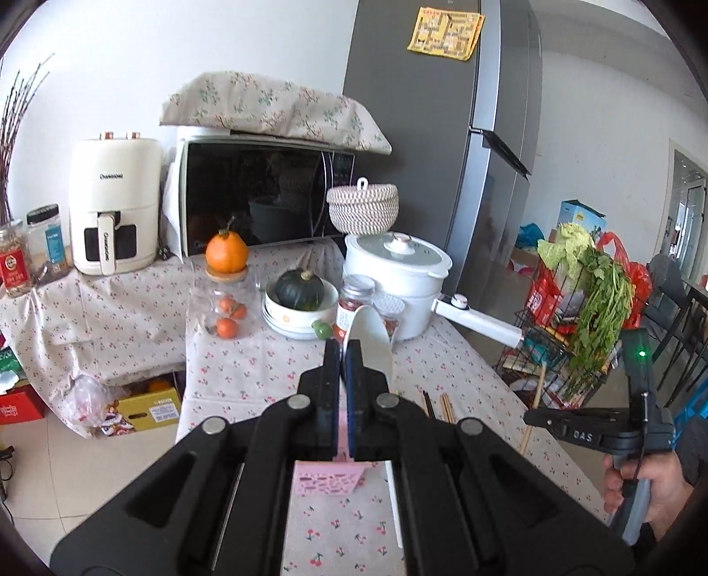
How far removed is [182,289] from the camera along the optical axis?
21.90 inches

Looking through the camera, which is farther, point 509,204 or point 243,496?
point 509,204

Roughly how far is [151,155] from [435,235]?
2.511 ft

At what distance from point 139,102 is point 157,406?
819 millimetres

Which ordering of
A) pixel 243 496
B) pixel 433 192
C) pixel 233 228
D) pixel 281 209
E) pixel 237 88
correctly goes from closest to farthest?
pixel 243 496, pixel 237 88, pixel 233 228, pixel 281 209, pixel 433 192

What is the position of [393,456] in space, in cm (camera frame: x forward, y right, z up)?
(6.5, 1.5, -5.1)

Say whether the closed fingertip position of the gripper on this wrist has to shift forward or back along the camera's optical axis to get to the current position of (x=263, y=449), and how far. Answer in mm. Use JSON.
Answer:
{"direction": "back", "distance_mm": 74}

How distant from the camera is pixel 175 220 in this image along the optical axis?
492 millimetres

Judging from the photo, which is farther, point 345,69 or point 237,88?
point 345,69

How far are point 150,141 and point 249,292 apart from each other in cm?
39.5

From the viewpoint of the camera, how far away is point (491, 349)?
1035 millimetres

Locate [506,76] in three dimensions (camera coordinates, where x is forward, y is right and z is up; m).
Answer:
(0.515, 0.477, 0.585)

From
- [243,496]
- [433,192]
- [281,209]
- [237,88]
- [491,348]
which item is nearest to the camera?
[243,496]

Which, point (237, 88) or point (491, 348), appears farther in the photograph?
point (491, 348)

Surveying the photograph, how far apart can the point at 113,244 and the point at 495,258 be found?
124.1cm

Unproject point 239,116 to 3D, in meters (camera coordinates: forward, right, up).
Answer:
(0.422, -0.194, 0.307)

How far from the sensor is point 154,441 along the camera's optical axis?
48.1cm

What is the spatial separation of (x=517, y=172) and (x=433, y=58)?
550mm

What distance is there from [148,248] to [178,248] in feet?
0.25

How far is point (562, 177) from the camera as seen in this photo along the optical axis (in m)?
1.89

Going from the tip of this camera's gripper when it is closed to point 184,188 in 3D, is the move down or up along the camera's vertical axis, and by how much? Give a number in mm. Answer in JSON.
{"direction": "up", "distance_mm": 209}

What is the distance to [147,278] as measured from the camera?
489mm

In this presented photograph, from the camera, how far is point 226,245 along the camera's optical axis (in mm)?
439

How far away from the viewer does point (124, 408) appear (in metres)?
0.44

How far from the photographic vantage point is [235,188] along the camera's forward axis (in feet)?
1.70

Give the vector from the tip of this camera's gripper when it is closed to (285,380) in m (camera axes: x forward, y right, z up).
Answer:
(0.293, -0.093, -0.133)

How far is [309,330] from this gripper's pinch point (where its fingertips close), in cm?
37.9
